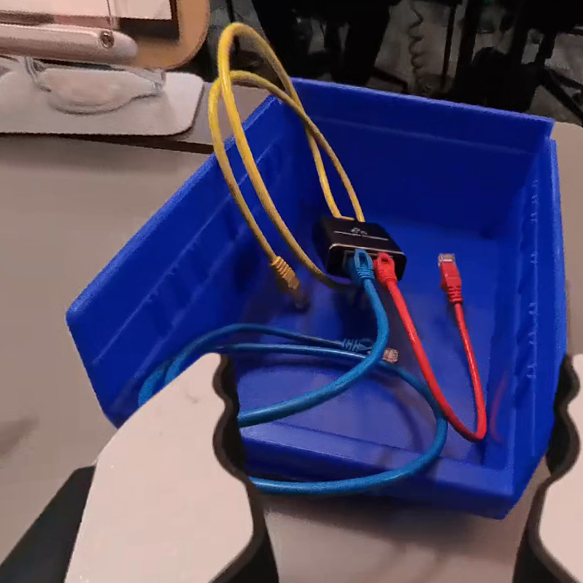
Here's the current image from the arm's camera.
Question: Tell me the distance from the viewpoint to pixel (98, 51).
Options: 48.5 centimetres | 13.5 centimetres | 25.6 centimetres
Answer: 48.5 centimetres

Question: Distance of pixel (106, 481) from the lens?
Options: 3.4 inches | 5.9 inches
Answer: 3.4 inches

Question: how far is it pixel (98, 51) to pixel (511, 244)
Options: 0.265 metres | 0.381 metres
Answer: 0.381 metres

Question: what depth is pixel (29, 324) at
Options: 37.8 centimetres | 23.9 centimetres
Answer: 37.8 centimetres

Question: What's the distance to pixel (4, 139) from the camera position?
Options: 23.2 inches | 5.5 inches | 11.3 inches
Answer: 23.2 inches

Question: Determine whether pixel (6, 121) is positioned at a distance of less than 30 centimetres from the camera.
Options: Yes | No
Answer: No

